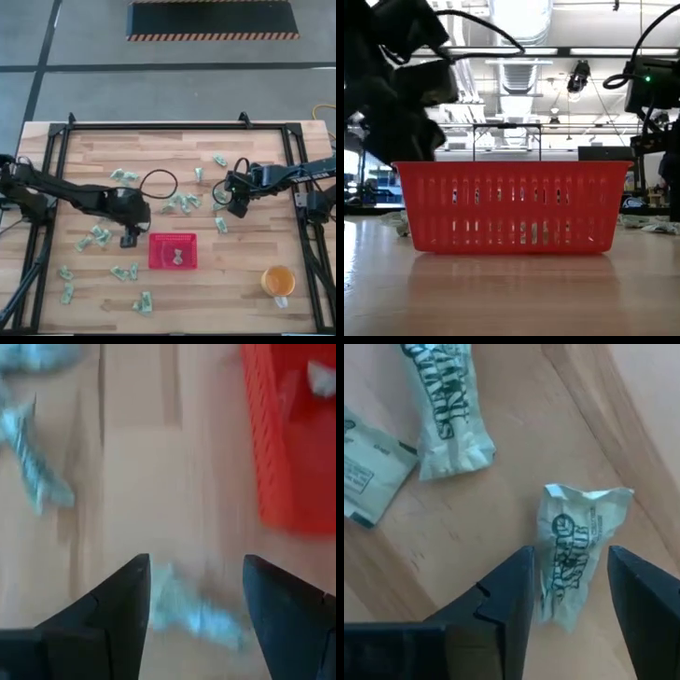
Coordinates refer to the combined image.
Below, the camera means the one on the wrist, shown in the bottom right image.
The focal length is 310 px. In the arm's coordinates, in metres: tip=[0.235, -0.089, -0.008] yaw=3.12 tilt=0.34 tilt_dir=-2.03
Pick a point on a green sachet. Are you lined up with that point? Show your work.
Green sachet: pixel (577, 561)
Going straight down, the gripper lands at: (579, 562)
Gap right in the image ≈ -0.002 m
Gap up in the image ≈ 0.001 m
Image right, in the arm's axes = (cos(yaw), sin(yaw)) = (cos(3.12), sin(3.12)) = (-1.000, 0.022)
Image up, in the arm's axes = (-sin(yaw), cos(yaw)) = (-0.022, -1.000)
Move = gap right * image right + gap up * image up = -0.002 * (-1.000, 0.022) + 0.001 * (-0.022, -1.000) = (0.002, -0.001) m
New position = tip + move = (0.235, -0.089) + (0.002, -0.001) = (0.237, -0.090) m
Distance to move = sqrt(0.002^2 + (-0.001)^2) = 0.002 m
Lined up (within 0.02 m)? 0.002 < 0.02, so yes
